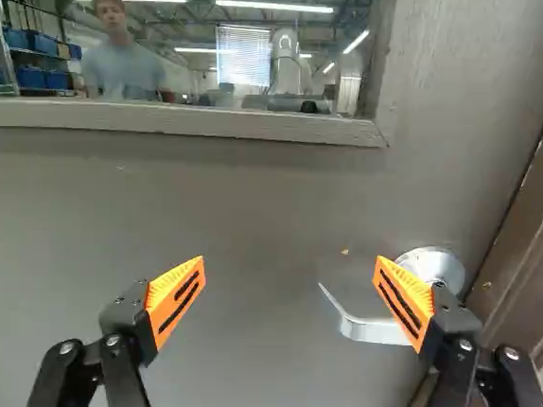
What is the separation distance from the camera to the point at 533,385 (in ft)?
0.249

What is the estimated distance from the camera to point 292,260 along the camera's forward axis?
0.791 ft

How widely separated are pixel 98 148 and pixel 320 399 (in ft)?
1.398

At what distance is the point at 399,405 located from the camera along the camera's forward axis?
321mm

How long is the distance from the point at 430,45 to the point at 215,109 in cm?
17.6

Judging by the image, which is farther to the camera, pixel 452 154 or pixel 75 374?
pixel 452 154

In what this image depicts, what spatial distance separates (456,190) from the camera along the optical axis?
0.204 metres

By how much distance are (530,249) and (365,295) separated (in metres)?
0.156

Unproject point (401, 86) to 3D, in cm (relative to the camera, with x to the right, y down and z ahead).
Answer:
(10.5, -9.4, 17.8)

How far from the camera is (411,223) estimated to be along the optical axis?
0.717 feet

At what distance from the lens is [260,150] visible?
0.204 meters

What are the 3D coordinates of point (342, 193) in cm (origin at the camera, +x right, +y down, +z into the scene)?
(6.8, -0.9, 21.3)

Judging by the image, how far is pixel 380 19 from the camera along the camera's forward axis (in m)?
0.165

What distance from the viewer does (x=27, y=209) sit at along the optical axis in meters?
0.235

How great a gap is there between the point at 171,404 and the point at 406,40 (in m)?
0.525

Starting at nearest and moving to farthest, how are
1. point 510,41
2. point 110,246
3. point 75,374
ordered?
point 75,374 < point 510,41 < point 110,246

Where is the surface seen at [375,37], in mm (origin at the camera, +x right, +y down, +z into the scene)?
(79, -126, 170)

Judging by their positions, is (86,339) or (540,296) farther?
(86,339)

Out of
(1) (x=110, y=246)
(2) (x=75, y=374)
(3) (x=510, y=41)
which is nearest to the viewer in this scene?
(2) (x=75, y=374)

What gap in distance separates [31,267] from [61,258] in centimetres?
4.2

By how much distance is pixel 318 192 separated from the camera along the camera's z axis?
214 mm

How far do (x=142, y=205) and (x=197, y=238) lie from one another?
0.061m

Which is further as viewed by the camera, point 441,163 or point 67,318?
point 67,318
